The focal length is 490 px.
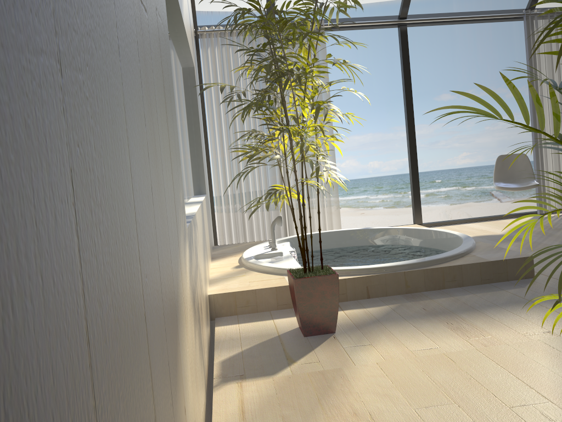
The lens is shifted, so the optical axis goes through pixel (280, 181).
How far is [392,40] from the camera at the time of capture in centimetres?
1507

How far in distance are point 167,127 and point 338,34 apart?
14.8m

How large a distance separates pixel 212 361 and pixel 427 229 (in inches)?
85.0

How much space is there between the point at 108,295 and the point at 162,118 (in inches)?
26.8

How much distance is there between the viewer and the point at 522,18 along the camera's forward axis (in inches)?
198

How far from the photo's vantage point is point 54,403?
0.31m

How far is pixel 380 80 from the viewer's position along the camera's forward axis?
15.1 m

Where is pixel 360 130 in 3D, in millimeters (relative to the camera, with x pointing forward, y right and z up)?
(15228, 2503, 1607)

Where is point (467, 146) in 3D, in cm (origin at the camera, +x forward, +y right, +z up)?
(1492, 572, 107)

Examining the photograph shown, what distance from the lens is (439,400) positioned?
4.87 feet

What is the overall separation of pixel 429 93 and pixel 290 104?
13492 mm

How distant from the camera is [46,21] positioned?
0.36 metres

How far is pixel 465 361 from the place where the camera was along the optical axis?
174cm

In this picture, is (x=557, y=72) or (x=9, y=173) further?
(x=557, y=72)

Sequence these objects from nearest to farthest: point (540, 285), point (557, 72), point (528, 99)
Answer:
point (540, 285)
point (557, 72)
point (528, 99)

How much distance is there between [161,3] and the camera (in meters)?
1.34

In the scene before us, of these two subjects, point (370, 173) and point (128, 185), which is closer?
point (128, 185)

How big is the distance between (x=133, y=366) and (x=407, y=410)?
44.9 inches

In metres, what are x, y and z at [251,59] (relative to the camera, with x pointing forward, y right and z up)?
(2.03, -0.12, 0.51)

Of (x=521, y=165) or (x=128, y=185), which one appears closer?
(x=128, y=185)

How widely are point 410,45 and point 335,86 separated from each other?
2.63 meters

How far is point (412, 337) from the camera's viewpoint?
2.01 m

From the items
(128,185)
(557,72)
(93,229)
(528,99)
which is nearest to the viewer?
(93,229)
